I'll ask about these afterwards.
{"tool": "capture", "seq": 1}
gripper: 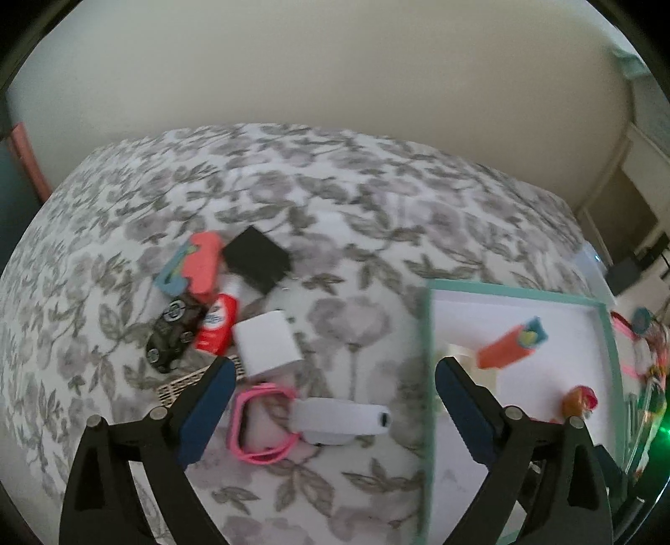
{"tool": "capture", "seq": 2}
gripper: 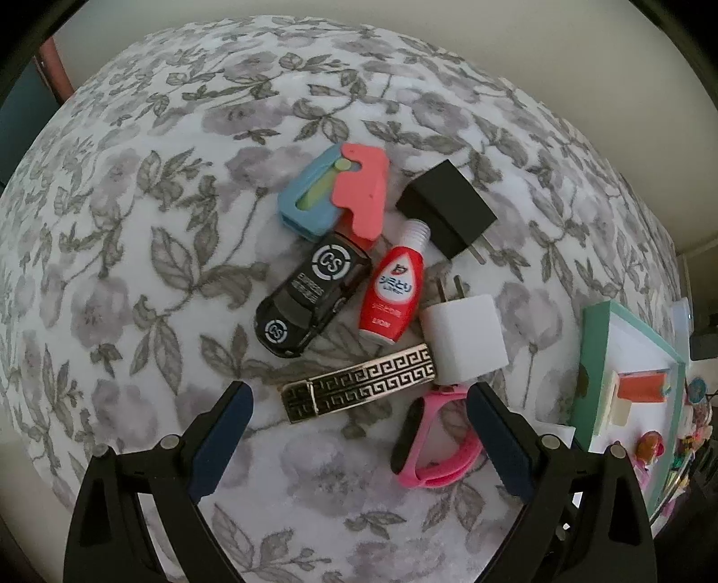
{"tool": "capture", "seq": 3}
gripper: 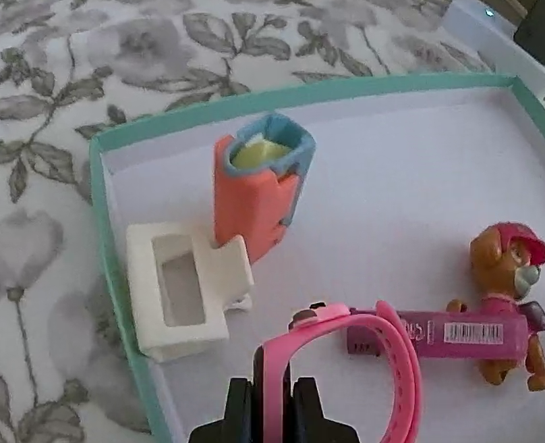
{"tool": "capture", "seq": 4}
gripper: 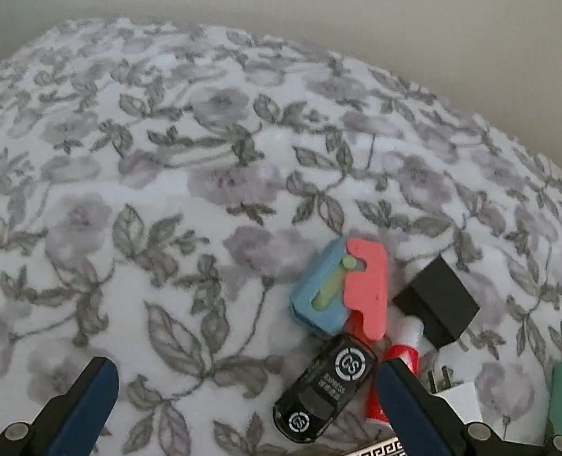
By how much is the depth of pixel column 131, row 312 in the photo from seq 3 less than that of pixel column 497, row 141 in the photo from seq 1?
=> 198 mm
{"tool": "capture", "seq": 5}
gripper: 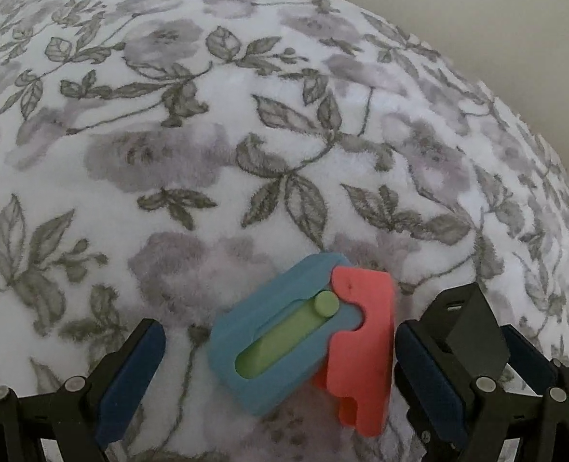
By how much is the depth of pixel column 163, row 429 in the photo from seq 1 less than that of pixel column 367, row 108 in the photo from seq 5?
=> 116 mm
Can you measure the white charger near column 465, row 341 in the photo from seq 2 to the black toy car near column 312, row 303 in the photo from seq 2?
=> 76 mm
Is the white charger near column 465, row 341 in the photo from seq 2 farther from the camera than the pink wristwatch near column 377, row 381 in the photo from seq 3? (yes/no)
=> no
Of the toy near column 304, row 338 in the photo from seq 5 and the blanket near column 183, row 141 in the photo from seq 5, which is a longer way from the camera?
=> the blanket
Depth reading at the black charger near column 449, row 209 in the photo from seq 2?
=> 141 mm
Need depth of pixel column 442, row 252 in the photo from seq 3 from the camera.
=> 200 mm
